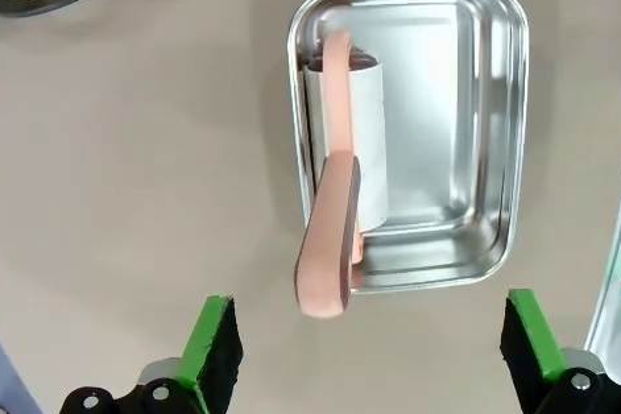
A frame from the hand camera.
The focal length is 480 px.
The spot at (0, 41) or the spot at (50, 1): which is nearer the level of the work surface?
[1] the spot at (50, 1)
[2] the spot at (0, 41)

2

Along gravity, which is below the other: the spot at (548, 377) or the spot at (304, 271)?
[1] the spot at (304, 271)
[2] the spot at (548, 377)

1

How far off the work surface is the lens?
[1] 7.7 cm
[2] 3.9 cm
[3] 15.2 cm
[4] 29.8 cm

4

